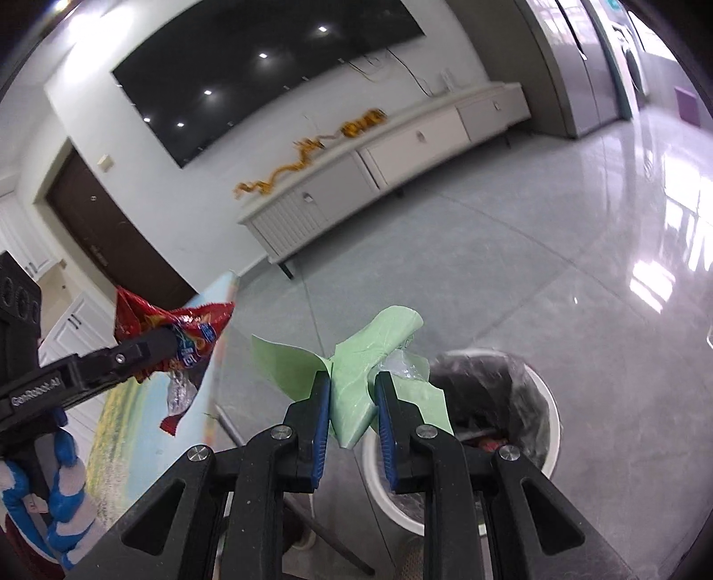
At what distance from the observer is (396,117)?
117.3cm

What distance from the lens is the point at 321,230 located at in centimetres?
128.5

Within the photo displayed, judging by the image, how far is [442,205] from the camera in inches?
45.41

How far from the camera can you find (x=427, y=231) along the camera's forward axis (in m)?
1.076

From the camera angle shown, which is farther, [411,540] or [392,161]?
[392,161]

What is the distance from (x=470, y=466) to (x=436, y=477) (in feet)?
0.051

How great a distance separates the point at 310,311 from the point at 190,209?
37.97 inches

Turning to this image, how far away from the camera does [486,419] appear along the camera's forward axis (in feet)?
1.282

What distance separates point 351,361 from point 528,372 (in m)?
0.261

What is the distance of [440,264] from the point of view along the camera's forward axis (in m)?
0.904

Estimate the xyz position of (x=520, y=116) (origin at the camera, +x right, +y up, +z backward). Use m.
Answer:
(1.023, 1.181, -1.111)

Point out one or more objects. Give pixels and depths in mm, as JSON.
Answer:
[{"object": "crumpled green paper", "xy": [356, 374], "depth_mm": 114}, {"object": "black-lined bin", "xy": [490, 401], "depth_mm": 320}]

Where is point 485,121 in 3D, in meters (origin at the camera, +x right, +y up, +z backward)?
(0.740, 1.052, -1.116)

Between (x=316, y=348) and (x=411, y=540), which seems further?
(x=316, y=348)

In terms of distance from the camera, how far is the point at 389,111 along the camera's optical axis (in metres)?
1.255

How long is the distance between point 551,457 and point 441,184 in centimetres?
140.5

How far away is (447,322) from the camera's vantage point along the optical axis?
0.736 meters
